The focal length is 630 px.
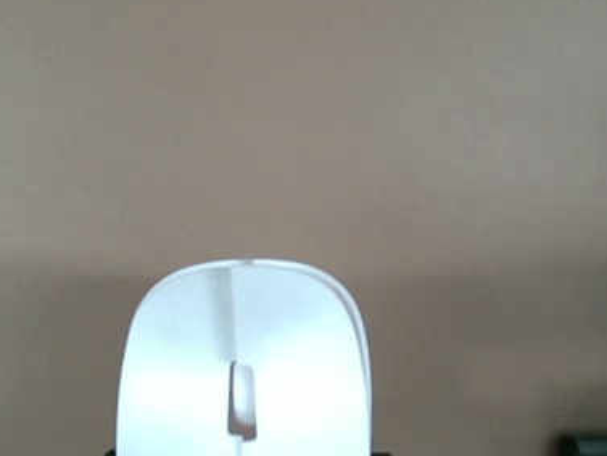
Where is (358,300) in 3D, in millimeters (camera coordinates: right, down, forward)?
(20, 27, 228)

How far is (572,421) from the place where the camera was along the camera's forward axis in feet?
0.76

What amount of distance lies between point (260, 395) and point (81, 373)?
0.385ft

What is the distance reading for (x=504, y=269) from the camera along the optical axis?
0.756 ft

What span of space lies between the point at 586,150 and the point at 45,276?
202mm

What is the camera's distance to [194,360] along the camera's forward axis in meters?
0.13

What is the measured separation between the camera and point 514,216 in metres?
0.23

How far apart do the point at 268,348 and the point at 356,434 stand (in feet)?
0.09

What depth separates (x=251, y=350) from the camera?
13.3 cm

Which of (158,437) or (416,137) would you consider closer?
(158,437)

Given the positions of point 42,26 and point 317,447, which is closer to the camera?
point 317,447

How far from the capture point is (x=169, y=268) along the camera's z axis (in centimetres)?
22.4

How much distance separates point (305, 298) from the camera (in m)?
0.14

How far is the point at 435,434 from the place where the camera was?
0.23 m

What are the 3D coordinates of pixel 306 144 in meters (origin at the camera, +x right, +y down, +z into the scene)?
(0.001, -0.030, 0.226)

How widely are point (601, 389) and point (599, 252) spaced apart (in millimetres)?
52

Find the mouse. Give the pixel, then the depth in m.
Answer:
[243,442], 0.132 m
